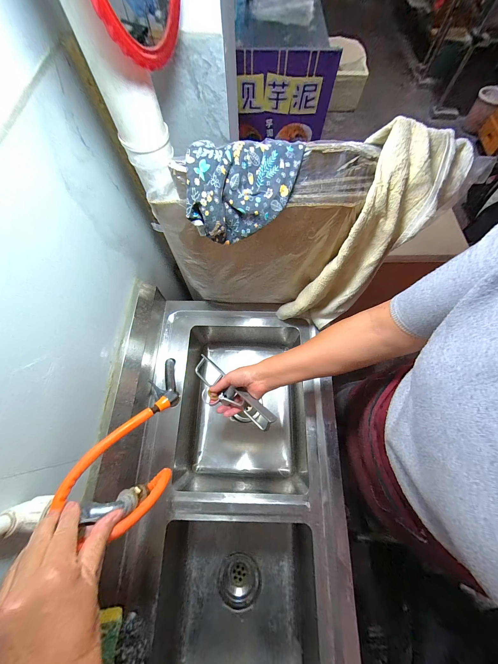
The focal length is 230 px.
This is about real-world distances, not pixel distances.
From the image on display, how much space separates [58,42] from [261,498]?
2.808 feet

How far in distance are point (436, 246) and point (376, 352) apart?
137.0cm

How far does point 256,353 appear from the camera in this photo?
79.7 centimetres

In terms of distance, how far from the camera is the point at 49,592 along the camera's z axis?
17.5cm

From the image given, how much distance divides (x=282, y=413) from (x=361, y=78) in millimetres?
2575

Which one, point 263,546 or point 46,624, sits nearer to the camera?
point 46,624

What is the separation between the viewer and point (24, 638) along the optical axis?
0.161 metres

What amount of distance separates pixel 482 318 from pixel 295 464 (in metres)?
0.626

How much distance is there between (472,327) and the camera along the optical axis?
0.207 meters

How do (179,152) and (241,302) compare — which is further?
(241,302)

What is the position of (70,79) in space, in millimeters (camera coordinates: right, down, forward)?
(-282, -398, 359)

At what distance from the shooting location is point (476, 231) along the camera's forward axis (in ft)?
3.998

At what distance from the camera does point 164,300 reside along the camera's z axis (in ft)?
2.122

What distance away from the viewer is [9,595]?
0.172 metres

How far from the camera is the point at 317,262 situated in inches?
18.50

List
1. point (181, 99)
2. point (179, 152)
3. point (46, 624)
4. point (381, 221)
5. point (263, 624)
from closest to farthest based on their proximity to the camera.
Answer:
point (46, 624) < point (381, 221) < point (181, 99) < point (179, 152) < point (263, 624)

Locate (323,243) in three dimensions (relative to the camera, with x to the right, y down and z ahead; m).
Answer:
(0.134, -0.160, 0.411)

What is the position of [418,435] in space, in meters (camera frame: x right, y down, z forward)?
(0.183, 0.111, 0.245)

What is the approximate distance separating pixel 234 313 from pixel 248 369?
0.771ft

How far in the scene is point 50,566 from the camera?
0.187 metres

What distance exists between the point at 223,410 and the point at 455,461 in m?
0.375

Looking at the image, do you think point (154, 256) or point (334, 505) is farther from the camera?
point (154, 256)

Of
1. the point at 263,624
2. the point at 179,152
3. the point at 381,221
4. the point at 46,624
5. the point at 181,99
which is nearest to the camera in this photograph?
the point at 46,624
